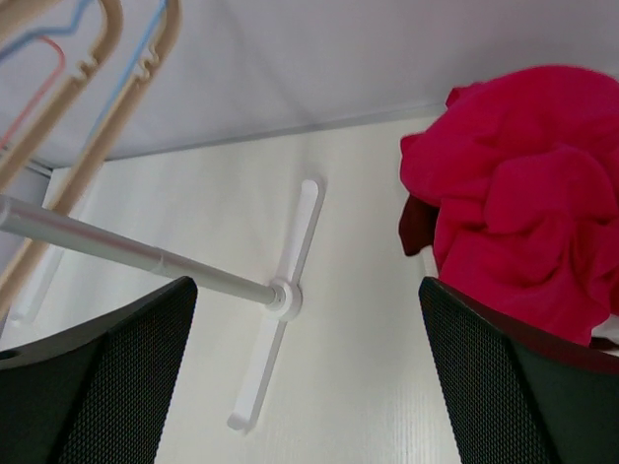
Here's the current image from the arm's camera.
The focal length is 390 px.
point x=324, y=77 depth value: 0.54 meters
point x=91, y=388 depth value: 0.08 meters
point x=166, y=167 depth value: 0.75 meters
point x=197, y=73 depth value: 0.55 meters
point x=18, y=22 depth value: 0.23 meters
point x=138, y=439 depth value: 0.10 meters
